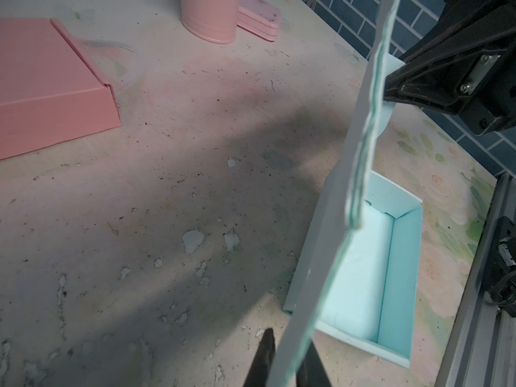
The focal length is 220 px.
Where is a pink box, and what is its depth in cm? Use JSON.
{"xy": [48, 94], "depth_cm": 17.6}
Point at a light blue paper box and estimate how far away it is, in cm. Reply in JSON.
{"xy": [368, 307], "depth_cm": 22.8}
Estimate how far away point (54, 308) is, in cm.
14.7
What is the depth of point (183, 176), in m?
0.23
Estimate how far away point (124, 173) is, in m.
0.21
